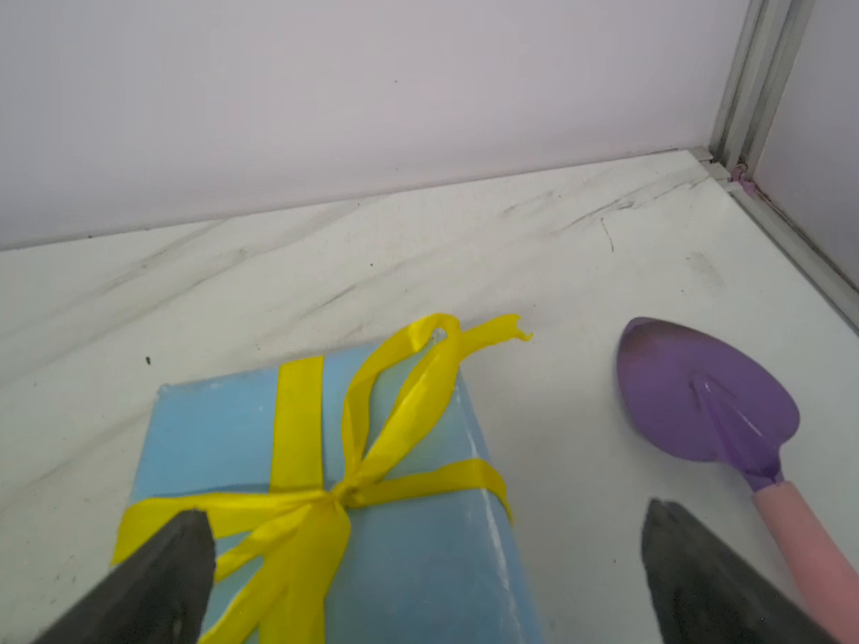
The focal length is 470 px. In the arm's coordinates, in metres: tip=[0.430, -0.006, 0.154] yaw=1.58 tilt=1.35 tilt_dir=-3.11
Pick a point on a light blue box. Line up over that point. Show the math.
Light blue box: at (431, 618)
Where the gripper would land: (446, 631)
Gap right in the image ≈ -0.004 m
Gap up in the image ≈ 0.003 m
Image right, in the arm's axes = (cos(yaw), sin(yaw)) = (cos(1.58), sin(1.58)) = (-0.009, 1.000)
Image up, in the arm's axes = (-sin(yaw), cos(yaw)) = (-1.000, -0.009)
Move = gap right · image right + gap up · image up = -0.004 · (-0.009, 1.000) + 0.003 · (-1.000, -0.009) = (-0.003, -0.004) m
New position = tip + move = (0.430, -0.006) + (-0.003, -0.004) = (0.427, -0.010) m
Distance to move = √((-0.003)² + (-0.004)²) = 0.005 m
Lined up before the move (within 0.02 m)? 0.005 < 0.02, so yes
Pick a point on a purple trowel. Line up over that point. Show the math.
Purple trowel: at (711, 408)
Where the gripper would land: (446, 631)
Gap right in the image ≈ 0.126 m
Gap up in the image ≈ 0.092 m
Image right, in the arm's axes = (cos(yaw), sin(yaw)) = (cos(1.58), sin(1.58)) = (-0.009, 1.000)
Image up, in the arm's axes = (-sin(yaw), cos(yaw)) = (-1.000, -0.009)
Move = gap right · image right + gap up · image up = 0.126 · (-0.009, 1.000) + 0.092 · (-1.000, -0.009) = (-0.093, 0.125) m
New position = tip + move = (0.430, -0.006) + (-0.093, 0.125) = (0.337, 0.119) m
Distance to move = √((-0.093)² + 0.125²) = 0.156 m
Lined up before the move (within 0.02 m)? 0.156 ≥ 0.02, so no
